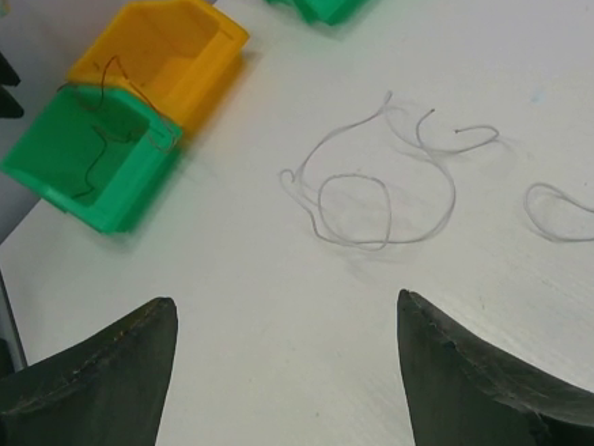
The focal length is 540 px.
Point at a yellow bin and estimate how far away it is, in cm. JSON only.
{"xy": [167, 49], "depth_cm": 62.2}
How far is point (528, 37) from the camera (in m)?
0.361
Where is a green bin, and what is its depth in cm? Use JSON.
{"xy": [98, 154], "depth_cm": 60.7}
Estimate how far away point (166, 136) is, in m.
0.490
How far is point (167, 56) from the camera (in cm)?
63.1
